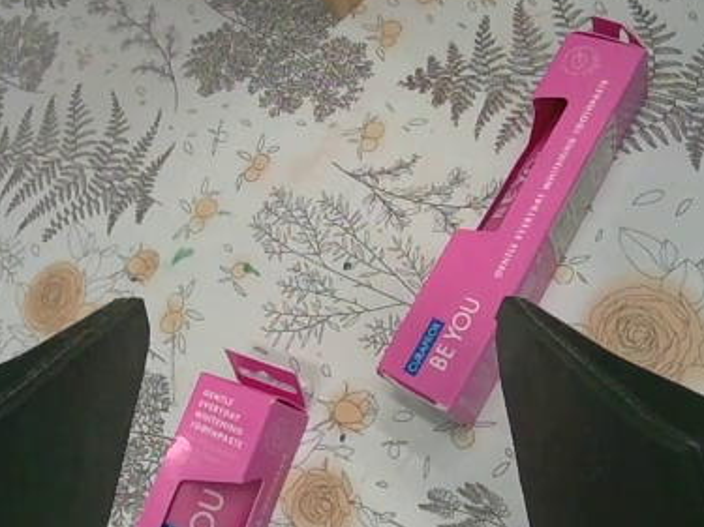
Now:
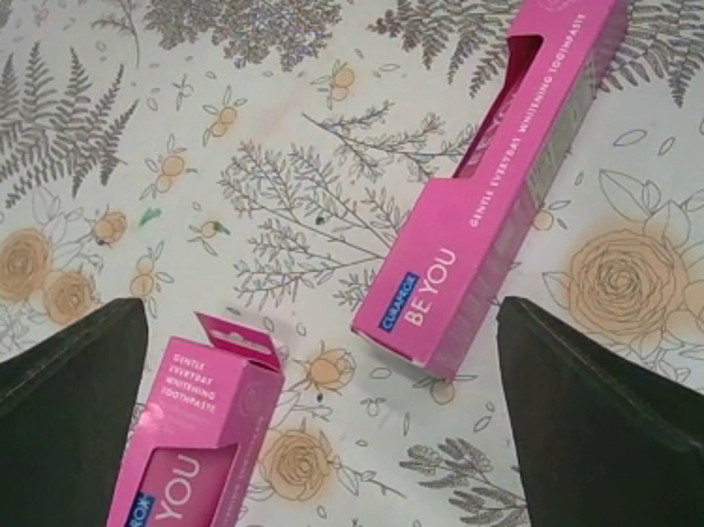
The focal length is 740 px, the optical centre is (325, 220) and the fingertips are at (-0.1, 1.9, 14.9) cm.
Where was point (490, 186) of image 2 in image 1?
[515, 239]
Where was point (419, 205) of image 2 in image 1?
[445, 255]
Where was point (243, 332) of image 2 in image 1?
[270, 371]
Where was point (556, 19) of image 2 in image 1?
[580, 84]
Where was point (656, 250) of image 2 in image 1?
[672, 306]
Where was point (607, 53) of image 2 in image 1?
[627, 116]
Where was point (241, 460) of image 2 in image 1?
[264, 496]
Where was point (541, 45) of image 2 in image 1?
[565, 108]
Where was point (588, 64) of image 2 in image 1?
[610, 126]
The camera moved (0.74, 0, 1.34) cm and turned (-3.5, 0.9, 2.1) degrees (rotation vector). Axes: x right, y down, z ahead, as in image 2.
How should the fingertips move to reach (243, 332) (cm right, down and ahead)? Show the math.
In image 1: (270, 371)
Lens distortion: small
Corrected for the turn = (270, 371) rotated by (3.5, -0.9, -2.1) degrees = (264, 327)
Shift in x = 264 - 243 = 21 px
Pixels from centre = 264 - 325 = -61 px
Depth = (focal length * move right - pixels from centre * move ahead) / shift = (740 * 0.74 - (-61) * 1.34) / 21 = (547.6 - (-81.74)) / 21 = 629.34 / 21 = 30.0 cm
Right of the camera = (x - centre x) * depth / focal length = (243 - 325) * 30.0 / 740 = -3.3 cm
Down from the camera = (y - centre y) * depth / focal length = (332 - 220) * 30.0 / 740 = 4.5 cm
From the fingertips = (right, down, depth) - fingertips = (-3.3, 4.5, 30.0) - (-0.1, 1.9, 14.9) = (-3.2, 2.6, 15.1) cm
Would the fingertips close on that exact spot? no
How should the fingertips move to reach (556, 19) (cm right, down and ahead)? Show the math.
In image 1: (580, 84)
Lens distortion: small
Corrected for the turn = (580, 84) rotated by (3.5, -0.9, -2.1) degrees = (564, 28)
Shift in y = 28 - 19 = 9 px, too small to triangulate
Depth by eye ≈ 26.9 cm
Right of the camera = (x - centre x) * depth / focal length = (556 - 325) * 26.9 / 740 = 8.4 cm
Down from the camera = (y - centre y) * depth / focal length = (19 - 220) * 26.9 / 740 = -7.3 cm
From the fingertips = (right, down, depth) - fingertips = (8.4, -7.3, 26.9) - (-0.1, 1.9, 14.9) = (8.5, -9.2, 12.0) cm
Would the fingertips close on that exact spot? no
